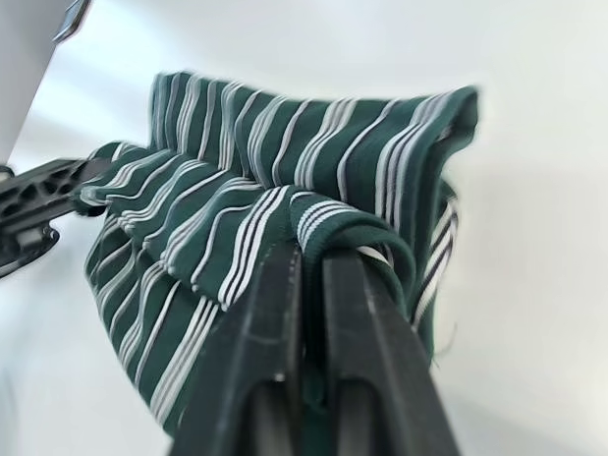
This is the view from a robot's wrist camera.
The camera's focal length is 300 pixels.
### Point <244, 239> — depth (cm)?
11.6 cm

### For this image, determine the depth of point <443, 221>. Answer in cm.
10.3 cm

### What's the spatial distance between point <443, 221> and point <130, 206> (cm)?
16.6 cm

